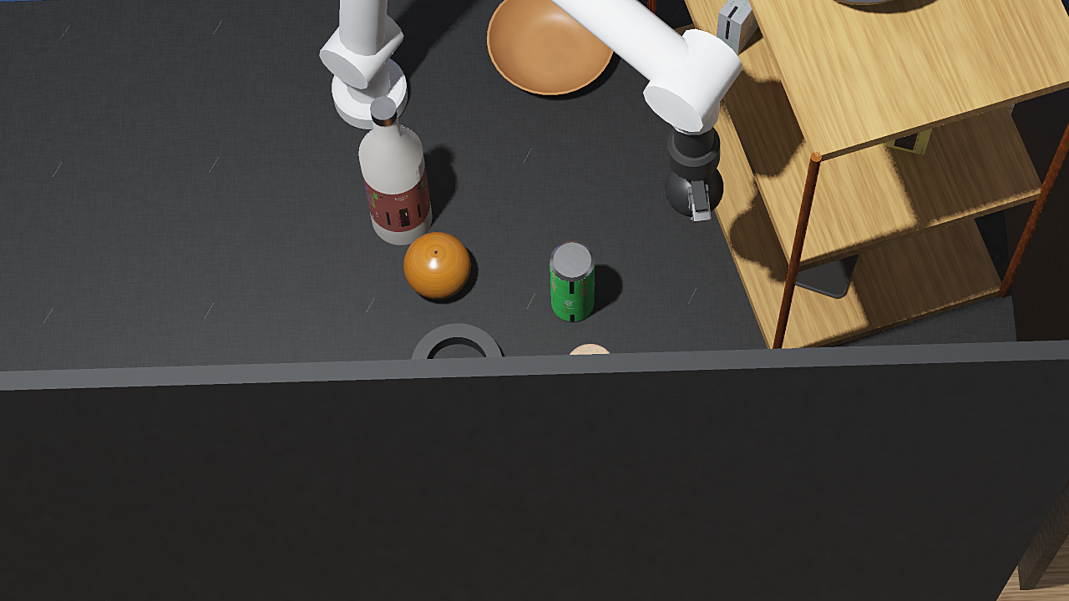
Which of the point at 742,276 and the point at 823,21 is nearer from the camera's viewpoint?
the point at 823,21

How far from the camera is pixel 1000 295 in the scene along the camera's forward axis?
2.937 meters

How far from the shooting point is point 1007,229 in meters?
3.583

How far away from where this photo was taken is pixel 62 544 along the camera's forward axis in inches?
111.81

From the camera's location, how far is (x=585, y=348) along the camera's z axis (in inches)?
110.75

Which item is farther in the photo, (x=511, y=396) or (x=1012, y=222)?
(x=1012, y=222)

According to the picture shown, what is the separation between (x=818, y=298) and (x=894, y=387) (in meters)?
0.530

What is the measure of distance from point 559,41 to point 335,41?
12.93 inches

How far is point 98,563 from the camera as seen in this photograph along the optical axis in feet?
9.572

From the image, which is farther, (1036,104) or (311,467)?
(1036,104)

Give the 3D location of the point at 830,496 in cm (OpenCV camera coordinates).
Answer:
(33.9, 22.4, 273.6)

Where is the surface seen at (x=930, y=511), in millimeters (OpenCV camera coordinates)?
(464, 247, 2799)

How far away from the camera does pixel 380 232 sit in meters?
2.972

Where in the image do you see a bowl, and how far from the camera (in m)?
(544, 47), 3.083 m

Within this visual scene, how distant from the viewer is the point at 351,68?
290.8 centimetres

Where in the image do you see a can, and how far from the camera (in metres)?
(572, 280), 2.820 metres

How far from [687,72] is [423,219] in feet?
1.986

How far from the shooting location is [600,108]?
120.19 inches

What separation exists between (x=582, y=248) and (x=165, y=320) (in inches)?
21.00
